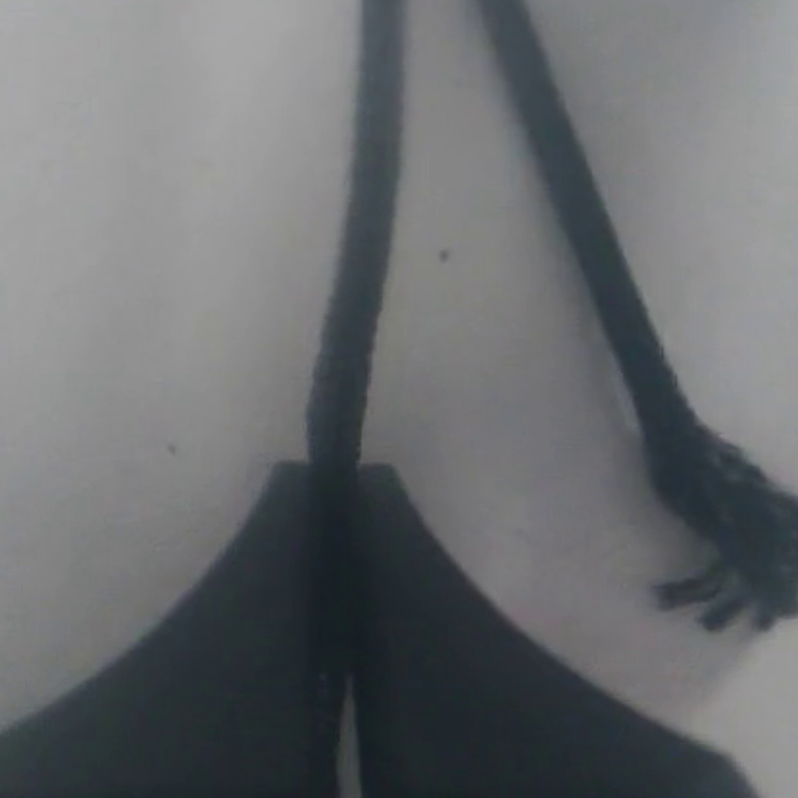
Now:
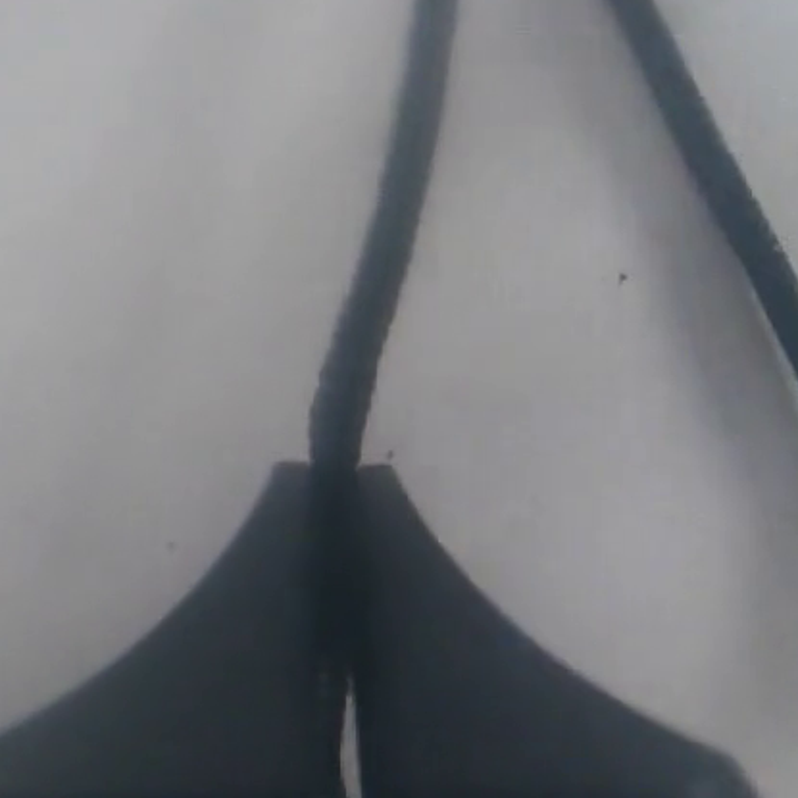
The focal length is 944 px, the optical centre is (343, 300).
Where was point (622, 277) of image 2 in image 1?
[443, 257]
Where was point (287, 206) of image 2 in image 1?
[64, 156]
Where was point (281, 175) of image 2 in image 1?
[58, 120]
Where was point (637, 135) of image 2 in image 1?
[466, 103]
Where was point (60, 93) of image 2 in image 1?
out of view
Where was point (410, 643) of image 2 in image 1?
on the gripper
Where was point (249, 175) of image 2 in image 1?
[17, 117]
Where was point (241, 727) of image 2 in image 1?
on the gripper
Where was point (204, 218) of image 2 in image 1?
out of view
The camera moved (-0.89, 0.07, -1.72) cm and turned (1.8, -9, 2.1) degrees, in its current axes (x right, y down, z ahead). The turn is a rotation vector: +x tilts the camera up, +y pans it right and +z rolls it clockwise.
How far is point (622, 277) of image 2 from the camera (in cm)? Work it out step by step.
Same point in image 1: (443, 257)
Lens distortion: small
With the camera's turn undone = (443, 257) rotated by (-1.8, 9, -2.1) degrees = (595, 279)
Parallax in x = 595 - 622 = -27 px
Pixels from centre = 595 - 343 = 252 px
Depth = (focal length · move right - pixels from centre · move ahead) / parallax = (944 · (-0.89) - 252 · (-1.72)) / (-27) = (-840.16 - (-433.44)) / (-27) = -406.72 / (-27) = 15.1 cm
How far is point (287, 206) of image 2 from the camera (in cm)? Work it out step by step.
Same point in image 1: (64, 156)
Lens distortion: small
With the camera's turn undone = (64, 156) rotated by (-1.8, 9, -2.1) degrees = (216, 198)
Parallax in x = 216 - 287 = -71 px
Pixels from centre = 216 - 343 = -127 px
Depth = (focal length · move right - pixels from centre · move ahead) / parallax = (944 · (-0.89) - (-127) · (-1.72)) / (-71) = (-840.16 - 218.44) / (-71) = -1058.6 / (-71) = 14.9 cm
